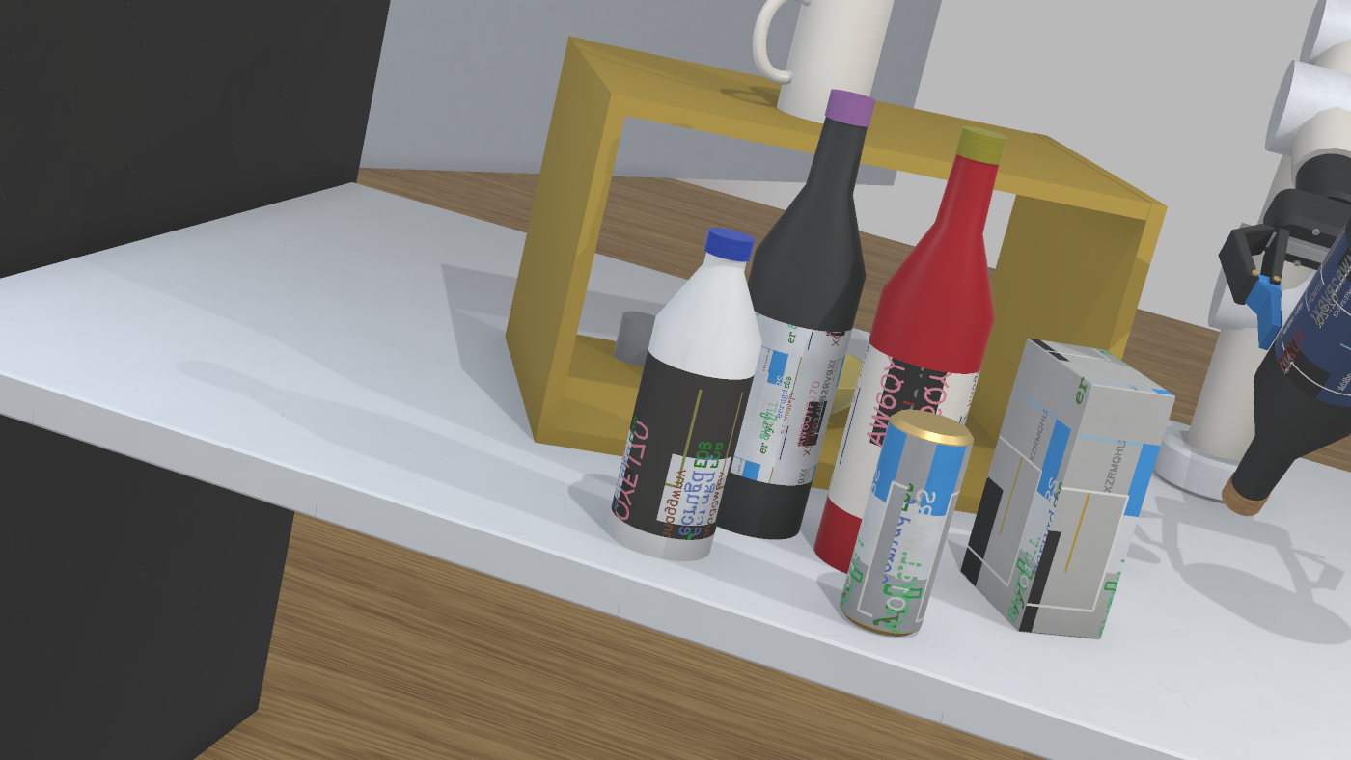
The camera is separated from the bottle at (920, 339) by 4 ft.
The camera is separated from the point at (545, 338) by 5 ft.
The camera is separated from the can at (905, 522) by 4 ft.
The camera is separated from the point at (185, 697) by 7 ft.
